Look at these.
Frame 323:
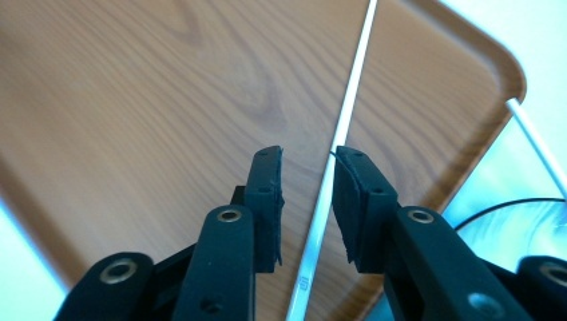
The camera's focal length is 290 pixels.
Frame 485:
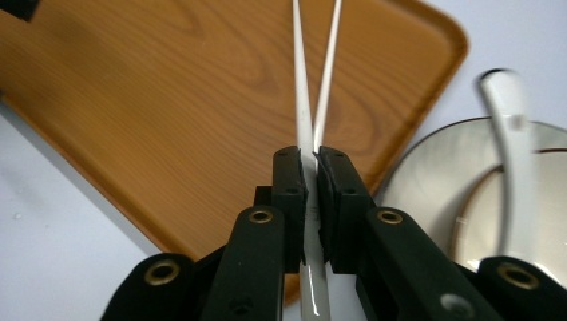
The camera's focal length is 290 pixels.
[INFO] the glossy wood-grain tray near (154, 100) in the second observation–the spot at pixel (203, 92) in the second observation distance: 3.2 centimetres
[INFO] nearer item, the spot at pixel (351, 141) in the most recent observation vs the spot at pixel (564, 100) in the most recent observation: The spot at pixel (351, 141) in the most recent observation
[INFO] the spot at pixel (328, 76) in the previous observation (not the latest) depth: 17.7 centimetres
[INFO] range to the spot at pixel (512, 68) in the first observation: 18.4 centimetres
